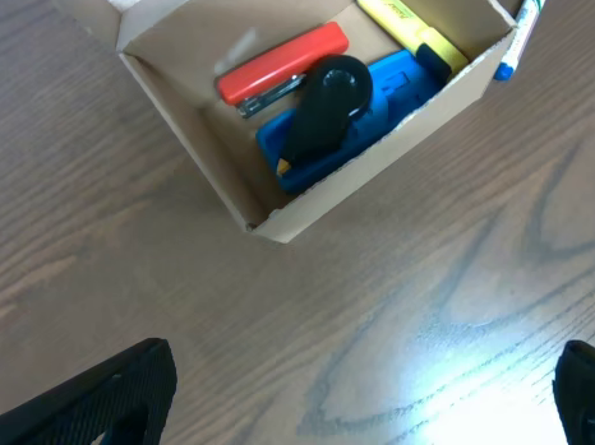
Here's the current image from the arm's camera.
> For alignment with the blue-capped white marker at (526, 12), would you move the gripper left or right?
right
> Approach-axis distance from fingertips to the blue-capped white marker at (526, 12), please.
28.8 centimetres
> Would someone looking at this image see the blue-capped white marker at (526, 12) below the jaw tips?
no
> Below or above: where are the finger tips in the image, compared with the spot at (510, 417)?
above
